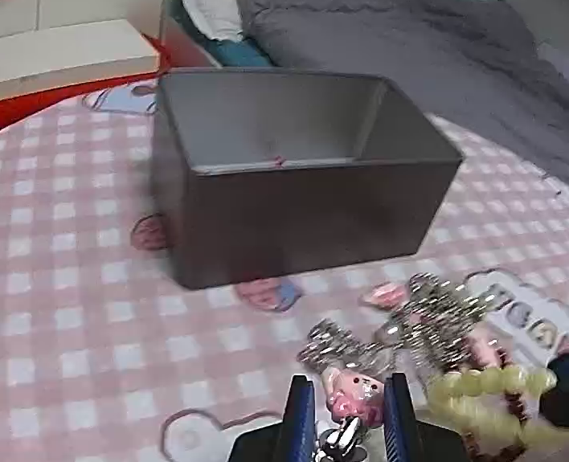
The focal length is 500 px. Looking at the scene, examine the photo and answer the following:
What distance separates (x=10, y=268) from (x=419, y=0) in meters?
1.425

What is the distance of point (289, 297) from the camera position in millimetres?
237

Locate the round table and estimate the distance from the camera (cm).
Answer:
(25, 285), 21.0 cm

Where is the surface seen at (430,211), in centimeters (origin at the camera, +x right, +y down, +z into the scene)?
(7.7, -1.1, 25.7)

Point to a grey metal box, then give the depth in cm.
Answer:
(302,189), 21.0 cm

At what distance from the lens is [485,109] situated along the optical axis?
3.218 feet

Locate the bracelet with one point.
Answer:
(487, 402)

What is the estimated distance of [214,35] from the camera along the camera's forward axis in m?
1.170

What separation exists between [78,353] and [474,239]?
0.792ft

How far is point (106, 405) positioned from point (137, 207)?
118 millimetres

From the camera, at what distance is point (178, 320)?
21.6cm

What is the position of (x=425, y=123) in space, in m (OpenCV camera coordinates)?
(0.078, -0.061, 0.267)

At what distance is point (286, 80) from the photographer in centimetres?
27.6

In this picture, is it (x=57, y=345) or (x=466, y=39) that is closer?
(x=57, y=345)

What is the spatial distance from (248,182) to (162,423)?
0.100m

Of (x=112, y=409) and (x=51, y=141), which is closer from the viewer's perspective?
(x=112, y=409)

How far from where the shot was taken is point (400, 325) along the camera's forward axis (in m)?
0.234

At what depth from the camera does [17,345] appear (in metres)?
0.187

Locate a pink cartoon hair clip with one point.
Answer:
(354, 395)

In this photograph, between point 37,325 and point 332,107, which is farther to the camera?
point 332,107

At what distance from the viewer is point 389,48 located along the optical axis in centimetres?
111.3
